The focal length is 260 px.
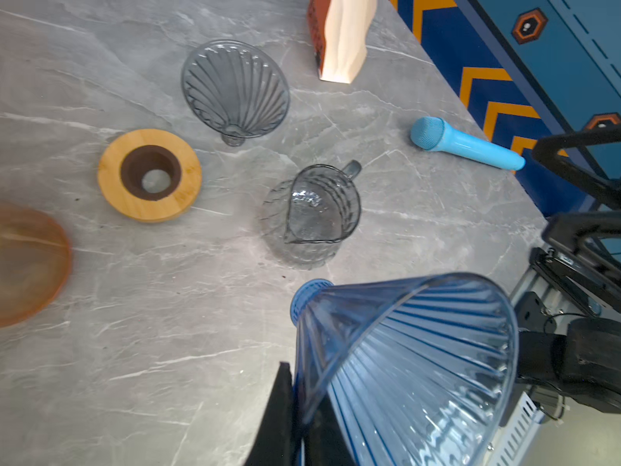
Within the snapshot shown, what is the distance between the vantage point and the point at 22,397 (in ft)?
0.73

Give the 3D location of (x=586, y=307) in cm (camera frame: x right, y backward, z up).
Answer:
(48.0, -48.1, -12.1)

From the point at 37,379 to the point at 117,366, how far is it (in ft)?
0.21

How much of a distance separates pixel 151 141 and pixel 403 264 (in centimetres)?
35.7

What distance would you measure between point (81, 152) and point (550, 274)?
712mm

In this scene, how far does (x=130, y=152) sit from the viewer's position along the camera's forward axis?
27.1 cm

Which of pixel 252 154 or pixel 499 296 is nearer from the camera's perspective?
pixel 499 296

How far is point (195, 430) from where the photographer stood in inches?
10.34

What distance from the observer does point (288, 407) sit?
73 millimetres

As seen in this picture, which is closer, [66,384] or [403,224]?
[66,384]

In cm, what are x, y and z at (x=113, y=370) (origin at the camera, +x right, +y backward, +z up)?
(-19.4, -25.0, -12.6)

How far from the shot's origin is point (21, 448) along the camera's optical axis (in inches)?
8.55

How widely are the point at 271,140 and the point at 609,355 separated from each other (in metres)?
0.45

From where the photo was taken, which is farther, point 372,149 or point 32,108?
point 372,149

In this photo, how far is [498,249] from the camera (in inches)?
18.09

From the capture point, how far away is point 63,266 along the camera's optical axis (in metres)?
0.25

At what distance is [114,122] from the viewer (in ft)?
0.97
